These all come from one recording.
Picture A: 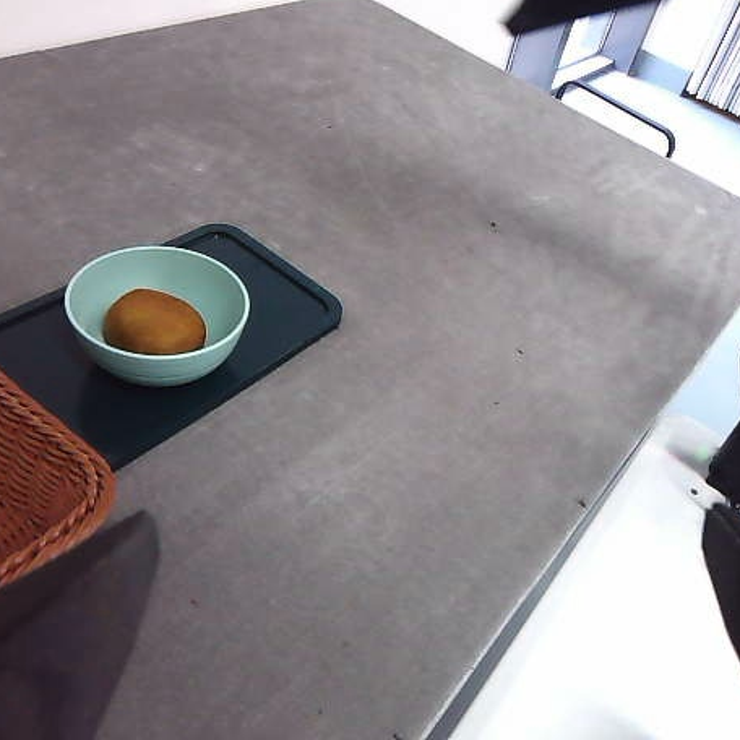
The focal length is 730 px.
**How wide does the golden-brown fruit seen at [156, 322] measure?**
That'd be about 0.068 metres.

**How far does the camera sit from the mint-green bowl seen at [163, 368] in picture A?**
0.496 metres or so.

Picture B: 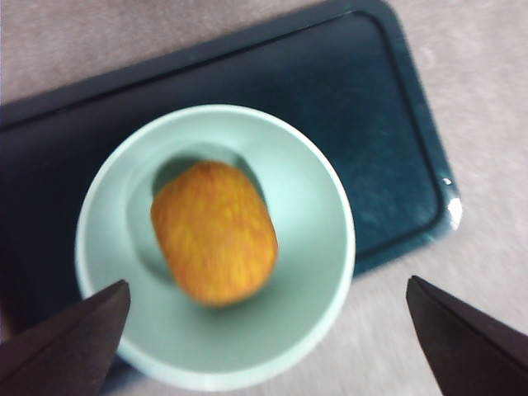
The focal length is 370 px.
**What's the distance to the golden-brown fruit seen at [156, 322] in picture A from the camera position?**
Its depth is about 0.518 metres.

